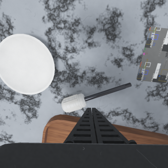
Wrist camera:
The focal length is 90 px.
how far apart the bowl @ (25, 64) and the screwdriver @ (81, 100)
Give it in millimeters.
114 mm
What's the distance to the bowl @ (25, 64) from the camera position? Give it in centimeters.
16.3 cm
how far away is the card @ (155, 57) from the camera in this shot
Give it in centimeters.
15.8 cm
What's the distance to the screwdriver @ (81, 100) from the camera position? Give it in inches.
6.1 in
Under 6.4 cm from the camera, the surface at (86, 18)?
No
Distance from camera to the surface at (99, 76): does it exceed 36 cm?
No
